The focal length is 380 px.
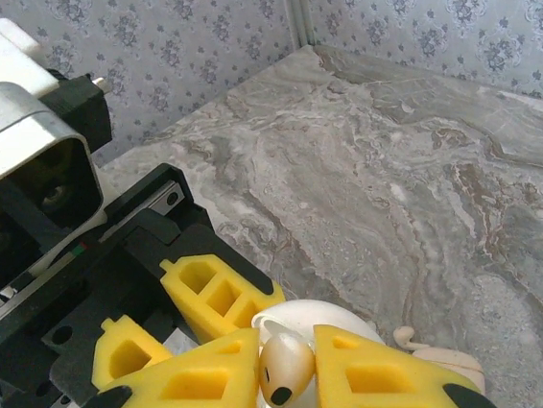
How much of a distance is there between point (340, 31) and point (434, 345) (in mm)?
658

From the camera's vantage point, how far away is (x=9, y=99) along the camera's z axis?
8.6 centimetres

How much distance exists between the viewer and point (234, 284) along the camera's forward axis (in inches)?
5.12

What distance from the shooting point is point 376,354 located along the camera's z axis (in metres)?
0.07

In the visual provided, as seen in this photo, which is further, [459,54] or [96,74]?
[96,74]

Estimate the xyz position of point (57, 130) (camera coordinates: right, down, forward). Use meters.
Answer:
(-0.048, -0.017, 0.085)

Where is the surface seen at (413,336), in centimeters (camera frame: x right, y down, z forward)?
(12.3, 11.5, 31.9)

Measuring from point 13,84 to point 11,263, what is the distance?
0.05m

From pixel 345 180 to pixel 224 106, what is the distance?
12.90 inches

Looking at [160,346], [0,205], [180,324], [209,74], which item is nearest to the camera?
[0,205]

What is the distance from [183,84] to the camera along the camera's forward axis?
29.19 inches

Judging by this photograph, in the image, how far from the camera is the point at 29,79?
0.10 metres

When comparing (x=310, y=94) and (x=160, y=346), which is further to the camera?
(x=310, y=94)

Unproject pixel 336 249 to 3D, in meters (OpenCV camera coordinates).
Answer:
(0.071, 0.049, 0.406)

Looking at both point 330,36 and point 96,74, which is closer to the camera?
point 96,74

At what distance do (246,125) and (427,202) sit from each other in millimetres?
334

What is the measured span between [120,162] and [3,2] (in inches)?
10.55

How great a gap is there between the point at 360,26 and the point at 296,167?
1.237ft

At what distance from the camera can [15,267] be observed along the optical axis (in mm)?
104

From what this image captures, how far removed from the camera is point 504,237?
0.36 m

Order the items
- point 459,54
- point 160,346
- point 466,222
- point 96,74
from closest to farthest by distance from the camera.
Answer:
1. point 160,346
2. point 466,222
3. point 459,54
4. point 96,74

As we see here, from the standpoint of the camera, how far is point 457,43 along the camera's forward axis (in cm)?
57.8

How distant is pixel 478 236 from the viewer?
0.37 meters
